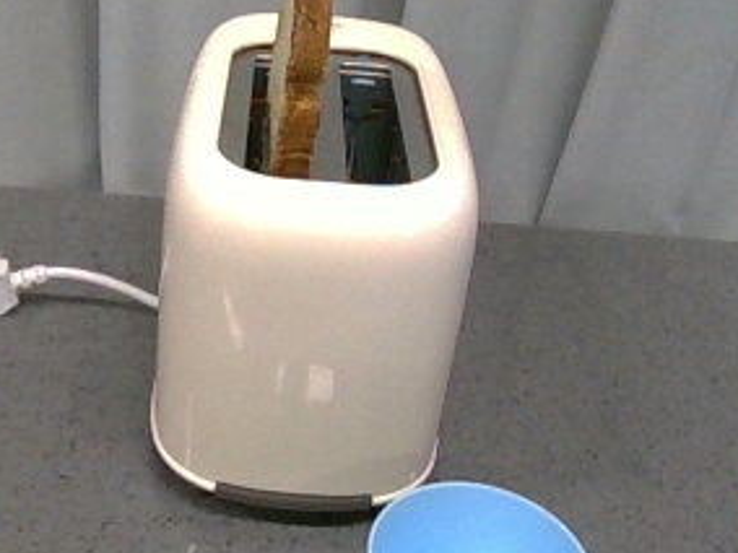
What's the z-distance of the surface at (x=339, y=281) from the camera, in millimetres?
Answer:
About 409 millimetres.
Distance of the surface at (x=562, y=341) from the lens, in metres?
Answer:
About 0.635 metres.
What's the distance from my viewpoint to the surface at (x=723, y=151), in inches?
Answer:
About 28.7 inches.
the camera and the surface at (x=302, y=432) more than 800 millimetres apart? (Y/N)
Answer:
N.
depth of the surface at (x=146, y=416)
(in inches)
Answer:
About 20.5 inches.
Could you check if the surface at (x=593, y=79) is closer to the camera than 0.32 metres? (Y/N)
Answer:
N.
